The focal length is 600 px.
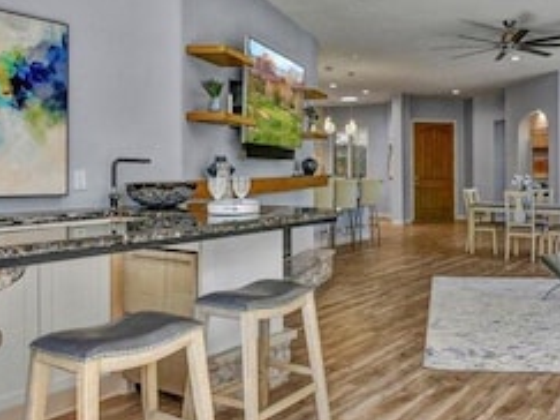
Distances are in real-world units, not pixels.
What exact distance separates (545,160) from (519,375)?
8.72m

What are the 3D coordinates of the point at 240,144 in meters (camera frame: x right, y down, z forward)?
(-0.27, -0.55, 4.99)

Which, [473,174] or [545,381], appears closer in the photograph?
[545,381]

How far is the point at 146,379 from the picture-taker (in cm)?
238

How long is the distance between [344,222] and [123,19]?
6430 millimetres

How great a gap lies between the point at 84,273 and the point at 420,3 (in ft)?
13.0

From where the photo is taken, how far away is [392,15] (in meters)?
5.95

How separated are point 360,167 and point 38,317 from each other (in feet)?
34.4

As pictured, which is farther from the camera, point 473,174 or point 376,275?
point 473,174

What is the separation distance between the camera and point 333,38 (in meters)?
7.12

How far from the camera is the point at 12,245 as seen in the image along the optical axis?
1.84m

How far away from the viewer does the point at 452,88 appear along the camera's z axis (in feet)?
36.5

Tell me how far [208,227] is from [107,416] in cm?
142

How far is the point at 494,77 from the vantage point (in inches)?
382

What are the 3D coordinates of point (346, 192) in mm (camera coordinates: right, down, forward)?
(1034, -267, 8602)

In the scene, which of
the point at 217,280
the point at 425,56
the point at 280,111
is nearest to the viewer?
the point at 217,280

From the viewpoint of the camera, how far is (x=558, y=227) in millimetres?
7656

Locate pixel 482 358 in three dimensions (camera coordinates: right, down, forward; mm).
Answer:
(1308, 937, 3685)

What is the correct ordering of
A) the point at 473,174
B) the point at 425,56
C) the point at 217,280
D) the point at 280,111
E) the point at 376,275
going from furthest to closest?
the point at 473,174 → the point at 425,56 → the point at 376,275 → the point at 280,111 → the point at 217,280

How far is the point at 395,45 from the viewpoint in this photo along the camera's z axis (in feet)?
24.1

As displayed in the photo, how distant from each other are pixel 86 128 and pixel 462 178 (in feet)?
34.0

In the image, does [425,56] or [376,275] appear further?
[425,56]

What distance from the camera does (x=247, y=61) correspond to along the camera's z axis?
4579mm
